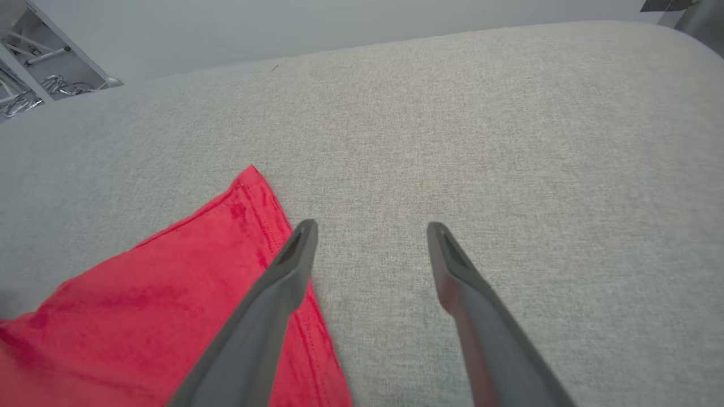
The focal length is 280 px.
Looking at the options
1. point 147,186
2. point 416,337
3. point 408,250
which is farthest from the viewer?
point 147,186

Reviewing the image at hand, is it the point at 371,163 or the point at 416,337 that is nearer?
the point at 416,337

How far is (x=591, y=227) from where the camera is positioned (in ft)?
0.542

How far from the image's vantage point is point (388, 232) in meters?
0.185

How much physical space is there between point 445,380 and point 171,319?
17.3 centimetres

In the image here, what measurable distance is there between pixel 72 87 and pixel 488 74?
1872 millimetres

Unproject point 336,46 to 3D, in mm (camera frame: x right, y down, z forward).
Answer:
(-46, -300, 527)

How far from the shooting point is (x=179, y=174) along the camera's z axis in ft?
0.822

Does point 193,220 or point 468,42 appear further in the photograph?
point 468,42

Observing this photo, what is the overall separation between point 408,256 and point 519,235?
0.228ft

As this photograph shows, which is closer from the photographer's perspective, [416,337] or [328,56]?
[416,337]

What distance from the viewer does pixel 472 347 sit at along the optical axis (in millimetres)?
68

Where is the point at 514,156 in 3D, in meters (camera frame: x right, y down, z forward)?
(0.111, -0.034, 0.200)

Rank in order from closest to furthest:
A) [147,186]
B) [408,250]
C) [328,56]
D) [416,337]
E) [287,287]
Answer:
[287,287] → [416,337] → [408,250] → [147,186] → [328,56]

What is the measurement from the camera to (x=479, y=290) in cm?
7.5

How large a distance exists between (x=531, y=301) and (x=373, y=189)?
0.391 ft

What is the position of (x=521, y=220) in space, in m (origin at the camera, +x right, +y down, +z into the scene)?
(0.101, 0.011, 0.174)

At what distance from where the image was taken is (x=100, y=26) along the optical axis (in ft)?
1.874

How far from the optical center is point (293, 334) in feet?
0.526

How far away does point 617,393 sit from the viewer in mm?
126

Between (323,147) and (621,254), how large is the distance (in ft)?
0.698

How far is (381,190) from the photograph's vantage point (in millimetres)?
203

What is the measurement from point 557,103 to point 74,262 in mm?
421
